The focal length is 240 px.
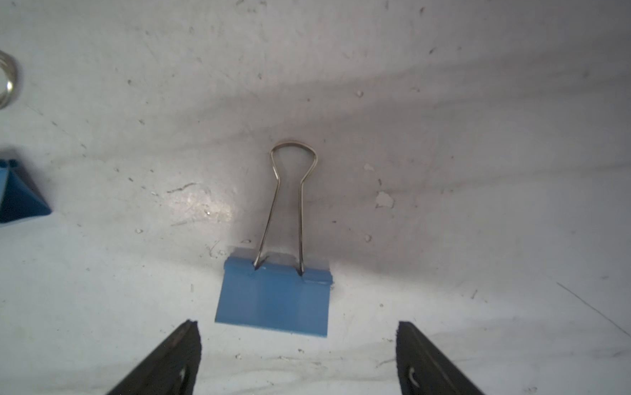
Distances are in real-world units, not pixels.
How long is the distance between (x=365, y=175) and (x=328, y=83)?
3.7 centimetres

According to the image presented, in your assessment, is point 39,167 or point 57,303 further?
point 57,303

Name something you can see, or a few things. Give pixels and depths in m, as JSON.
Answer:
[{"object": "smaller blue clip", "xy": [273, 299], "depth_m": 0.108}]

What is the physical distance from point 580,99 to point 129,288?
8.33 inches

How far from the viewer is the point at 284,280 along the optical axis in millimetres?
111

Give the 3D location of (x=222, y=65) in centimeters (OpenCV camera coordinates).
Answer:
(-3.5, -4.6, 8.8)

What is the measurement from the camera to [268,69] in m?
0.090

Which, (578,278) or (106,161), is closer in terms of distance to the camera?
(106,161)

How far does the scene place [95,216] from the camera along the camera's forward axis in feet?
0.342

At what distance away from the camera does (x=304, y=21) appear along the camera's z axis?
0.281ft

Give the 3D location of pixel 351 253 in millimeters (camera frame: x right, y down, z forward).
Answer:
(16, 25, 115)

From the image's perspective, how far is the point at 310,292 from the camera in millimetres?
111

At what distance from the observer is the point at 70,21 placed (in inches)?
3.20

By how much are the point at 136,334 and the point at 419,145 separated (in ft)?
0.557

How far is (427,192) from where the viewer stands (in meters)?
0.107

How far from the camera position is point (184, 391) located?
0.080m

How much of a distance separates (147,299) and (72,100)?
0.091 metres

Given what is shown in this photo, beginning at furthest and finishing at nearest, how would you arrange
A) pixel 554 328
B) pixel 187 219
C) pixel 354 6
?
pixel 554 328 → pixel 187 219 → pixel 354 6
